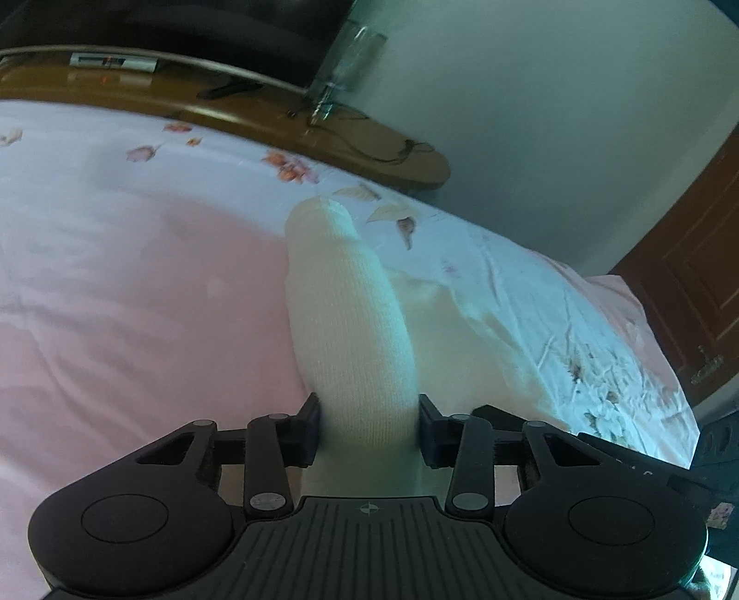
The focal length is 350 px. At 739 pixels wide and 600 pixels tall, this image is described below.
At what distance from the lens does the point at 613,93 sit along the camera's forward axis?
870mm

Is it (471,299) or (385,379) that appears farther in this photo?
(471,299)

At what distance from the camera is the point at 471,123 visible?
99.4 centimetres

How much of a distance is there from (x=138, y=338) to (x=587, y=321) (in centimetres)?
64.9

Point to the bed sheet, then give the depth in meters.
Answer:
(116, 286), 0.173 meters

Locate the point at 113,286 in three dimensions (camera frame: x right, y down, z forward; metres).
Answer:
(-0.160, -0.021, 0.172)

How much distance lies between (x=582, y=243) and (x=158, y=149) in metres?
1.726

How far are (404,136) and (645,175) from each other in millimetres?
1218

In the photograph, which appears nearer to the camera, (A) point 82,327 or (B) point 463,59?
(A) point 82,327

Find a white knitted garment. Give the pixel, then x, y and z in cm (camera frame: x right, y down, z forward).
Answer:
(351, 314), at (-0.8, -0.2, 15.2)

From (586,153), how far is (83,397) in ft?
5.170

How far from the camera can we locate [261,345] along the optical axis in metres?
0.206

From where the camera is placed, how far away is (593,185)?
3.923 feet

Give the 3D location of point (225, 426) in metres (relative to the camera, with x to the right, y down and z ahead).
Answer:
(-0.075, 0.056, 0.164)

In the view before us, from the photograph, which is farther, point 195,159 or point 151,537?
point 195,159

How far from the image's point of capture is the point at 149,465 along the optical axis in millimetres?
64

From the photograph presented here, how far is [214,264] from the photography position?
22.6 cm

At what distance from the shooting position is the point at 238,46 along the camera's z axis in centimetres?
55.3

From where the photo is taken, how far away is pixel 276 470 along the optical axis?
73 millimetres
